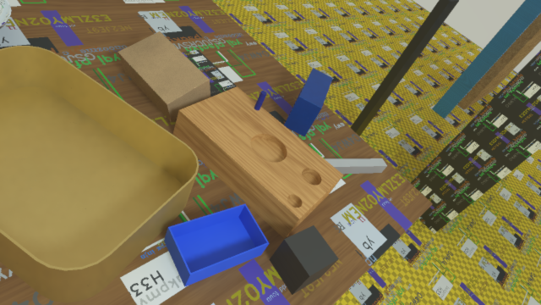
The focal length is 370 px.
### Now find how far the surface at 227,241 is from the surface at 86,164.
18.9cm

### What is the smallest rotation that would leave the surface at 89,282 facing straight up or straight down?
90°

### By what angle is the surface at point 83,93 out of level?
90°

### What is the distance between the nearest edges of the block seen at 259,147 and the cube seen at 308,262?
1.4cm

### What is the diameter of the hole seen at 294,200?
2.0cm

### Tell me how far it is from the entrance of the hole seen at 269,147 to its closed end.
1.1cm

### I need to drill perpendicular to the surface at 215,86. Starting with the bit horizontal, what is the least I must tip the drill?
90°

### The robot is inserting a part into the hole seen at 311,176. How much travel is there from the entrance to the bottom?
1.3cm

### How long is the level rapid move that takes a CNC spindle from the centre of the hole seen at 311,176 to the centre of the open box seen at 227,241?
15.3cm

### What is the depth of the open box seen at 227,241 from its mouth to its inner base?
2.6cm

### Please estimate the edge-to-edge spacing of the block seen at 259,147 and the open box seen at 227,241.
2.4cm

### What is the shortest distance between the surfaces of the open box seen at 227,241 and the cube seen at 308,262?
1.1cm

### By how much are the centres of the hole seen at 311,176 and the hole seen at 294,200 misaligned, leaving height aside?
5.6cm

